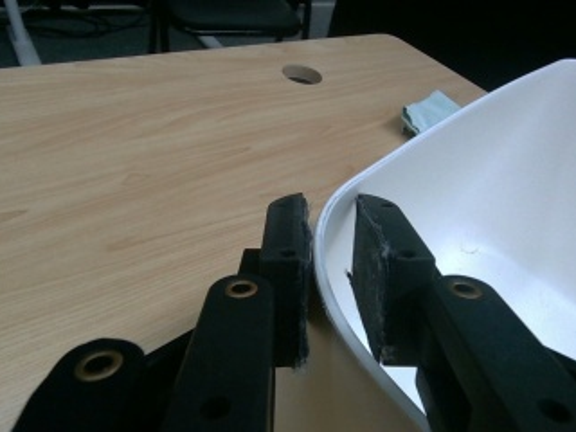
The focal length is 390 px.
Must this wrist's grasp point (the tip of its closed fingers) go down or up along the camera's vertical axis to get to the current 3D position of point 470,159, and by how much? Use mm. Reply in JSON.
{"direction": "up", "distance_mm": 40}

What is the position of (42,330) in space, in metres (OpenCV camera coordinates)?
(-0.130, 0.060, 0.206)

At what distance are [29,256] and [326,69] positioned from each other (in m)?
0.40

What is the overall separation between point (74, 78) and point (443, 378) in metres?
0.42

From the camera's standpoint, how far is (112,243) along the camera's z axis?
253 mm

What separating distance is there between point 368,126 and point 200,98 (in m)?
0.18

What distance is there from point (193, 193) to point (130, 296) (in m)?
0.10

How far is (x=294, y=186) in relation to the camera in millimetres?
326

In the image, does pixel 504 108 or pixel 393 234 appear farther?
pixel 504 108

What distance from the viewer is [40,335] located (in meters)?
0.20

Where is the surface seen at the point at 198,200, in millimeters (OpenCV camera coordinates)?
(-66, -12, 294)

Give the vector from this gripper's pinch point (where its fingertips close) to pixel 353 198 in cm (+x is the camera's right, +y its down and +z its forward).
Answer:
(1.1, -1.3, 1.6)

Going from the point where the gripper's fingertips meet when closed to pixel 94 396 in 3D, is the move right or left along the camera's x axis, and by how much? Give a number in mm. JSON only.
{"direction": "left", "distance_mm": 37}

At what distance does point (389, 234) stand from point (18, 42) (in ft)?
6.12

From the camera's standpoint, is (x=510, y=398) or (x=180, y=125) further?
(x=180, y=125)

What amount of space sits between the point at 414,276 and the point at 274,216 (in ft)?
0.12

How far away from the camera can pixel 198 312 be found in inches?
9.05

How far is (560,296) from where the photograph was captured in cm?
26.6

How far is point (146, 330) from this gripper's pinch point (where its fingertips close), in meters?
0.15

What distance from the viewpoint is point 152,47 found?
1.14 metres

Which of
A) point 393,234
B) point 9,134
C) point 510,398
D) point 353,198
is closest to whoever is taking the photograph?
point 510,398

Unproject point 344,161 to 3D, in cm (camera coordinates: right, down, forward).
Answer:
(5.3, -5.1, 36.4)

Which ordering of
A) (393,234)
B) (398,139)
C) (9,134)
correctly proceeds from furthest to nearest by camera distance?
(398,139), (9,134), (393,234)

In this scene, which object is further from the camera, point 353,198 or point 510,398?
point 353,198

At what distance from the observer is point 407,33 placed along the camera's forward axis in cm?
108.5

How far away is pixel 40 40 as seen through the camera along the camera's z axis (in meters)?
1.61

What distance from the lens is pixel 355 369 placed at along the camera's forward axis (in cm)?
8.1
